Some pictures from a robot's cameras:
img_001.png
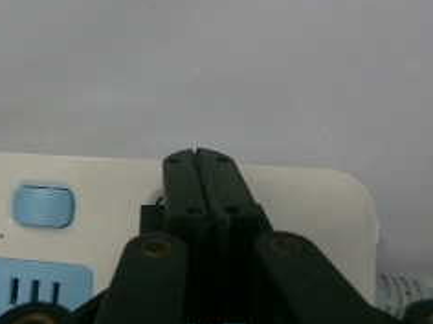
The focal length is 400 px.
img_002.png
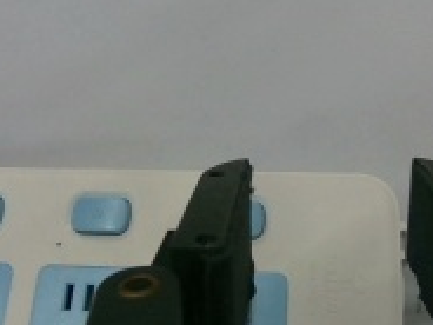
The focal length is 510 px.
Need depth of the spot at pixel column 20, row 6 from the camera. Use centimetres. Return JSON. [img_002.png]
{"estimate_cm": 23.9}
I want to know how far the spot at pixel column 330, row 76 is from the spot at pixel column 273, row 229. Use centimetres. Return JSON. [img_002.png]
{"estimate_cm": 7.7}
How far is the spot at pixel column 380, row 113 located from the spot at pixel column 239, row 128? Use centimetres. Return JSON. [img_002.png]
{"estimate_cm": 5.5}
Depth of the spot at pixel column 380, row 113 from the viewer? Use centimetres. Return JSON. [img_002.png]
{"estimate_cm": 19.2}
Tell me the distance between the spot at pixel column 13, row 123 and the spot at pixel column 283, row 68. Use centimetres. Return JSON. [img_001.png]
{"estimate_cm": 10.4}
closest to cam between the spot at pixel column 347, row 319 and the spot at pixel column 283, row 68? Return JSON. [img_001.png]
{"estimate": "spot at pixel column 347, row 319"}
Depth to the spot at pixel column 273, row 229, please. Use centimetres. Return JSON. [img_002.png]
{"estimate_cm": 15.4}
